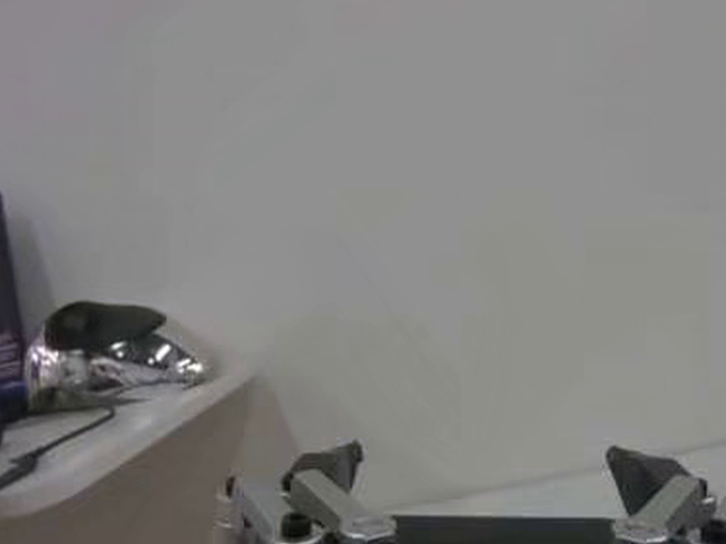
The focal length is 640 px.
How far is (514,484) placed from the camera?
0.70 meters

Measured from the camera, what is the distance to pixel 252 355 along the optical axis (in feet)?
2.53

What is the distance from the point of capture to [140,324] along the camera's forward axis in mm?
725

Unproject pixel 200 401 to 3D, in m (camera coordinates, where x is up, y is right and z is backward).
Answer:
(-0.126, -0.154, -0.640)

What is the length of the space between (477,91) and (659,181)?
218mm

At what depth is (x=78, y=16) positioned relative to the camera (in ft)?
2.55

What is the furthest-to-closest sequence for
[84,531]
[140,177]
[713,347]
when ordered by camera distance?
[84,531] → [140,177] → [713,347]

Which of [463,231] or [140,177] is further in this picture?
[140,177]

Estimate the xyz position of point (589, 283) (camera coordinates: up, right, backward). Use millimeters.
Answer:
(-12, 249, -674)

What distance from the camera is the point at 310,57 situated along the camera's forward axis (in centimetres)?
72.2

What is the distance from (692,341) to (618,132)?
0.795 feet

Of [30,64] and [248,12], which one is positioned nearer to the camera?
[248,12]

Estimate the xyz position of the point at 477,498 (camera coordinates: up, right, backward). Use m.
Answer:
(-0.256, 0.129, -0.700)

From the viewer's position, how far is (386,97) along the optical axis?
0.71 metres

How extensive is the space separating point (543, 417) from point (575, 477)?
0.247ft

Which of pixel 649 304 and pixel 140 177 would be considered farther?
pixel 140 177

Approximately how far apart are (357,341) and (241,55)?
1.121ft

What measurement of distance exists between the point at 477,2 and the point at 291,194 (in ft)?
0.95

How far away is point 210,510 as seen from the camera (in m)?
0.81

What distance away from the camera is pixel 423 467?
2.419 feet

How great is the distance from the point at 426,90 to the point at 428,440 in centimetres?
39.4

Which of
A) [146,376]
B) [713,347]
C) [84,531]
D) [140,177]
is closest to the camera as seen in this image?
[713,347]

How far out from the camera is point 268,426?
0.78 meters
